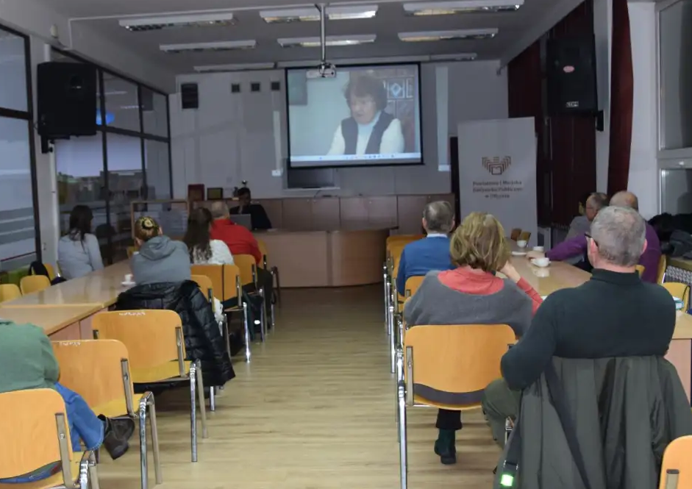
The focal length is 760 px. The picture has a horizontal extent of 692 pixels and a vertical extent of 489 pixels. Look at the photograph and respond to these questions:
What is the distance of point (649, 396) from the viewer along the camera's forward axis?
90.2 inches

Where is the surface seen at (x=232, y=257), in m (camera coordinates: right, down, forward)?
(-0.94, 0.11, 6.25)

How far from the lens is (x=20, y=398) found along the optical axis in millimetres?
2389

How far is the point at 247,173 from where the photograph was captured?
13047mm

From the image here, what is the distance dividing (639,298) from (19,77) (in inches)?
280

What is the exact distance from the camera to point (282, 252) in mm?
9991

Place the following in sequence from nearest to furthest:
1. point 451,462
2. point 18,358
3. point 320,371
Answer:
point 18,358 → point 451,462 → point 320,371

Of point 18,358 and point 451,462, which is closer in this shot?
point 18,358

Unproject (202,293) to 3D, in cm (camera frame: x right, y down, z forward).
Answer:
(-90, 30, 474)

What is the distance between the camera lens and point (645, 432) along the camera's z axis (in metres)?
2.28

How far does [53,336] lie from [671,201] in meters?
5.30

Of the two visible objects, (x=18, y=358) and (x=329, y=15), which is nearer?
(x=18, y=358)

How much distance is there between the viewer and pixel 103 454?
4128 millimetres

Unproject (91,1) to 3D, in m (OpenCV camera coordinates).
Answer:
(-2.61, -2.50, 7.74)

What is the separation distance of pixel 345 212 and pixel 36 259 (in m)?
5.38

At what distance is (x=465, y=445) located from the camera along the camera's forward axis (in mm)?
4011

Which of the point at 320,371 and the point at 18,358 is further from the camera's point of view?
the point at 320,371

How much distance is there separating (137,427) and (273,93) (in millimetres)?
9232

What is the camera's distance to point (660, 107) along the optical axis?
688 centimetres

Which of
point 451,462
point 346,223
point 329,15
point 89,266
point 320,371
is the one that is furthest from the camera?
point 346,223

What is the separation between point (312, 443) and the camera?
4.12 meters

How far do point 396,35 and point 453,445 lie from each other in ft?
24.6

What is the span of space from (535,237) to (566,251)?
4363 mm
